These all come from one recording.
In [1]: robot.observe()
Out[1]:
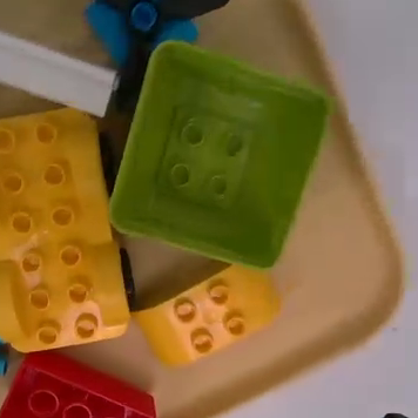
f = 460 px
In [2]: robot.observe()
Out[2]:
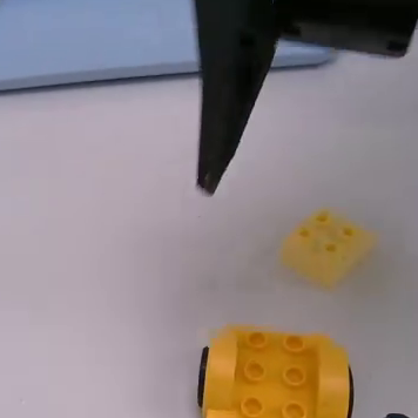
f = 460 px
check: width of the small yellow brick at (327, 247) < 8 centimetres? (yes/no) yes
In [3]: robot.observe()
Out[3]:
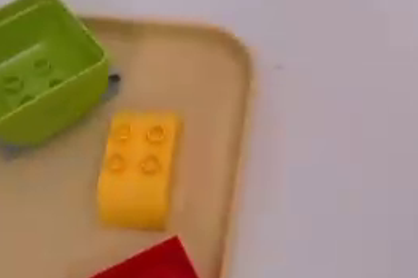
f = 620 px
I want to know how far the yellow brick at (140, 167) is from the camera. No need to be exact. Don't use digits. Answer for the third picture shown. twenty-nine centimetres
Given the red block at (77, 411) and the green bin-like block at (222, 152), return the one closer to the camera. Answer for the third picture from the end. the green bin-like block
